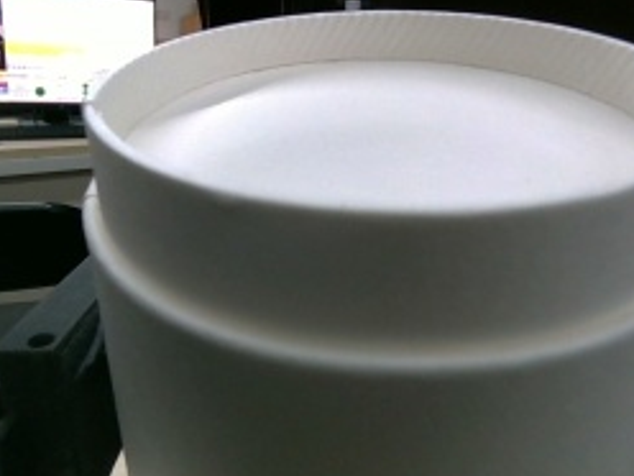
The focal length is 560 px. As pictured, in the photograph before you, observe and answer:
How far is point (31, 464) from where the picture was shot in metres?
0.070

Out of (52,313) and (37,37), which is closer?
(52,313)

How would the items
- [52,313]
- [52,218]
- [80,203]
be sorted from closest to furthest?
[52,313] < [52,218] < [80,203]

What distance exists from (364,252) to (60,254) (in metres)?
0.966

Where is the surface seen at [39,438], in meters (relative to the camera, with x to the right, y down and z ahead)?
(-0.035, 0.025, 0.069)

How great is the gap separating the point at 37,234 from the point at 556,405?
941 mm

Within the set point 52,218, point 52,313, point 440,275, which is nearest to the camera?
point 440,275

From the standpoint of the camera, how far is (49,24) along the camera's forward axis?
160.9 cm

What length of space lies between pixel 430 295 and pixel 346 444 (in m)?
0.016

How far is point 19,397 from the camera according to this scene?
0.067m

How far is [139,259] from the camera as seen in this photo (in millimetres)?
53

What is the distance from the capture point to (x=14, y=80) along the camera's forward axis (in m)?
1.604

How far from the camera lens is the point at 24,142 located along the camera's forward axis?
1469 millimetres

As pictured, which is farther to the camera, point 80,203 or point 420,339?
point 80,203

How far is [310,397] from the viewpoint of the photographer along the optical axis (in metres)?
0.047

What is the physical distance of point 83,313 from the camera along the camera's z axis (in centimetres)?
7.3

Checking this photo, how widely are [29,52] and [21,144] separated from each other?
35.2cm

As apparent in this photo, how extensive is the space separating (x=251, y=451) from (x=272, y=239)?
0.022 meters

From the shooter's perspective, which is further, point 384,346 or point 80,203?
point 80,203

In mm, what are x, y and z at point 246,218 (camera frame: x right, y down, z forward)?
(-5, -1, 43)

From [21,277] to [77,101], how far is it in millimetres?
999

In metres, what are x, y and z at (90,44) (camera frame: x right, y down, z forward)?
(-0.701, -0.597, 1.696)

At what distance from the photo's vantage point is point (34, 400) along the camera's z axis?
6.7 cm
